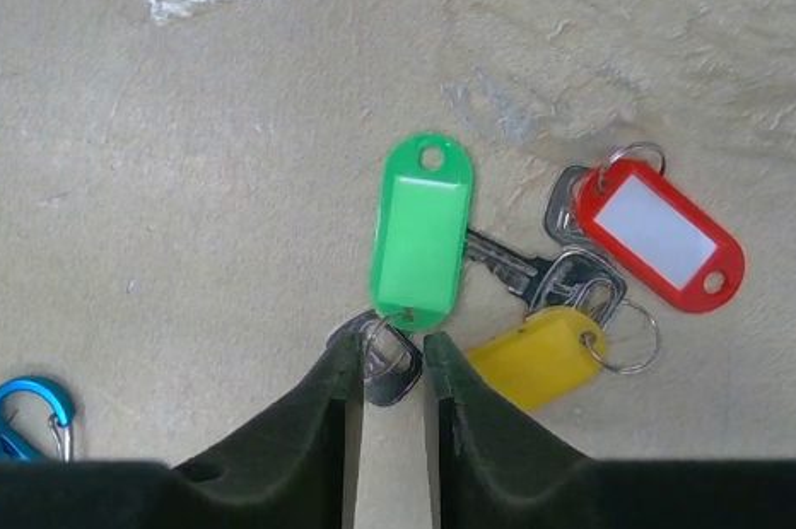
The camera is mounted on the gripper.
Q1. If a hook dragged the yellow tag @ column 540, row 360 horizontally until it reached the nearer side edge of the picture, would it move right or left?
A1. Right.

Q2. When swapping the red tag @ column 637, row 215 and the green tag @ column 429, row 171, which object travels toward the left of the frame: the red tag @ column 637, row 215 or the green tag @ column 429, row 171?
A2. The red tag.

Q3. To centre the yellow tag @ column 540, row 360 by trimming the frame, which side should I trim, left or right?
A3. Left.

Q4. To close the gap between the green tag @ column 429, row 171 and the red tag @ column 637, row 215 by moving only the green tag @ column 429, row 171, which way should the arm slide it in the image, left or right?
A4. Right.

